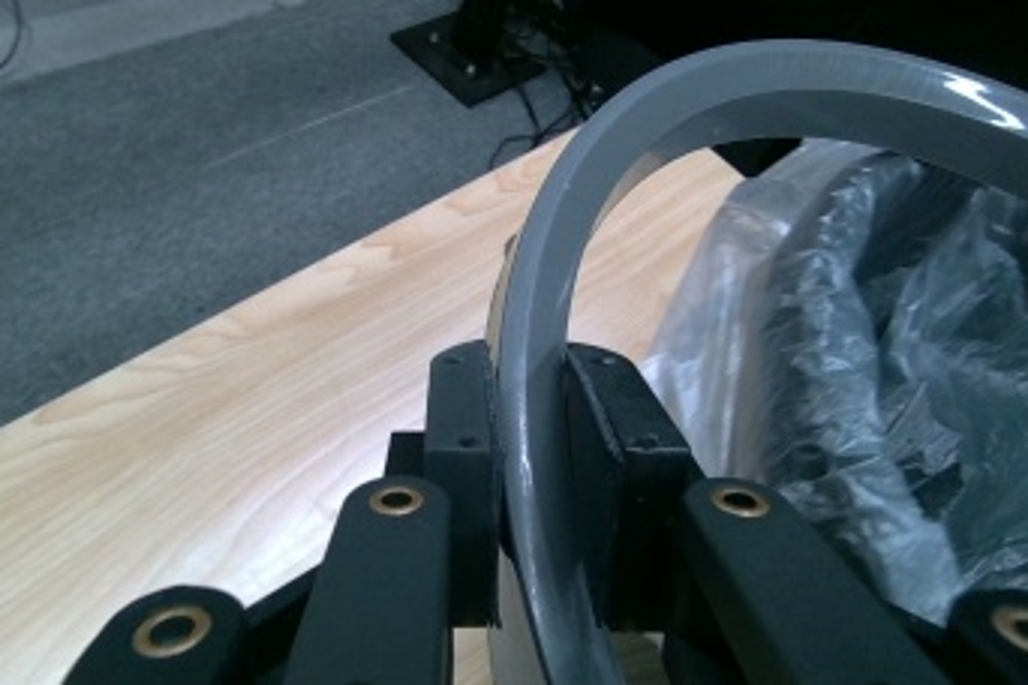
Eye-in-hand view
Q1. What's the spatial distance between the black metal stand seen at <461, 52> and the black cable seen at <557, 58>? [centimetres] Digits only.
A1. 26.0

